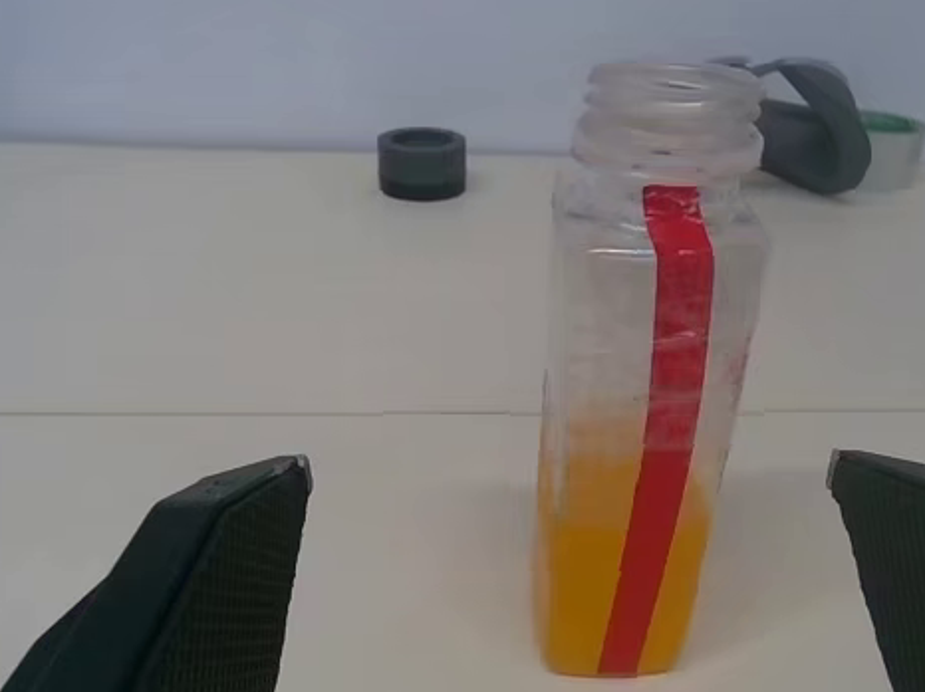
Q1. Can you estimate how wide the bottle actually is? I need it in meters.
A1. roughly 0.041 meters

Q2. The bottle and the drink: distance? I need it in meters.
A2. roughly 0.054 meters

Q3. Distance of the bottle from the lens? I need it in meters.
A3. roughly 0.160 meters

